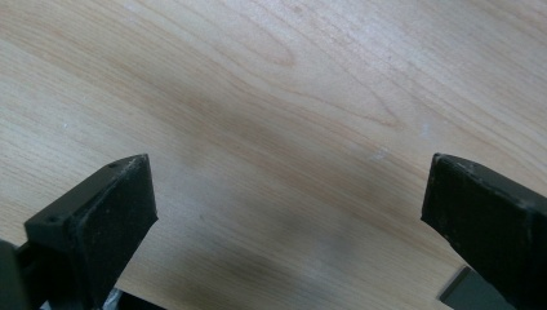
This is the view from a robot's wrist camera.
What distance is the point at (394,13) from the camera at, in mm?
The depth is 103 millimeters.

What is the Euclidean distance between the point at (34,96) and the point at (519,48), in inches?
Around 7.5 inches, point to point.

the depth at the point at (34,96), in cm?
Approximately 11.0 centimeters.

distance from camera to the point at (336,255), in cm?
It's about 12.7 centimeters away.

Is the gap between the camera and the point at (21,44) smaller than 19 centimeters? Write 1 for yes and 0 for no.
1

